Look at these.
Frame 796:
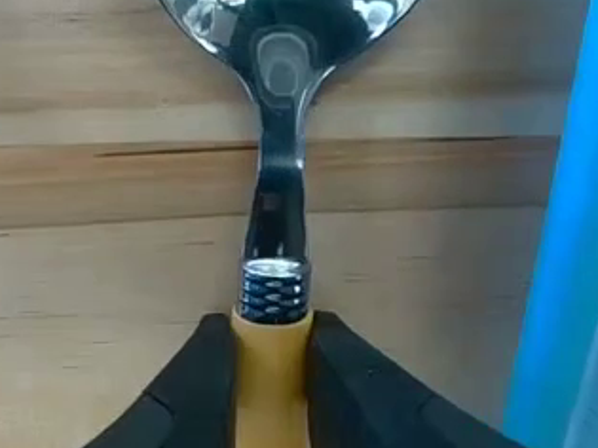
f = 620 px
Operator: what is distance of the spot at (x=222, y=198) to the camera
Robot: Roughly 98 mm.
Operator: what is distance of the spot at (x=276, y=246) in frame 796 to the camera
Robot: Roughly 95 mm.
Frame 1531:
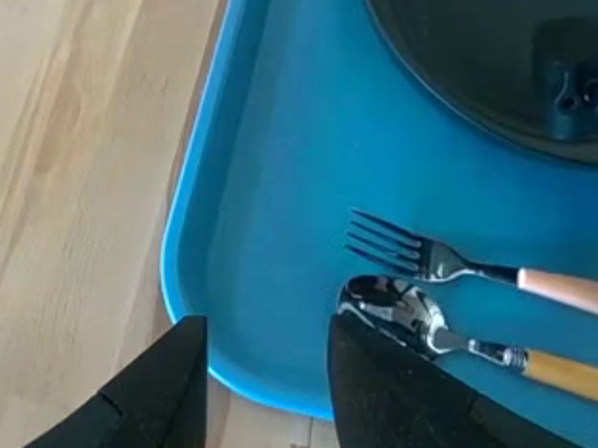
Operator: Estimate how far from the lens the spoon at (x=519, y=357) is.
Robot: Roughly 315 mm.
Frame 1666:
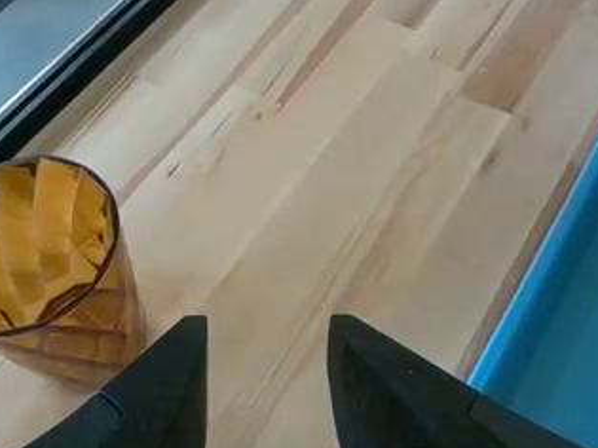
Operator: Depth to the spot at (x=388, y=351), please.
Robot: Roughly 90 mm.
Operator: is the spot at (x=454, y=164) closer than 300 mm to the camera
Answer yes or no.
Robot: No.
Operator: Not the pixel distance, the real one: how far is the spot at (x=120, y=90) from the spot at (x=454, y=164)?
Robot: Roughly 245 mm.
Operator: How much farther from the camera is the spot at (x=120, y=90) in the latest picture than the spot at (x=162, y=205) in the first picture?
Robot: 355 mm.
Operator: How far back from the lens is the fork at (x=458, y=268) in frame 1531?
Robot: Roughly 332 mm.
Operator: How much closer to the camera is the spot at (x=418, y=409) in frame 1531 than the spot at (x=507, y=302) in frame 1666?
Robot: 285 mm.
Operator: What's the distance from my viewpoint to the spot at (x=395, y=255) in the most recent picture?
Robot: Roughly 374 mm.
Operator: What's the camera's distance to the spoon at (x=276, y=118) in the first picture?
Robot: Roughly 89 mm.
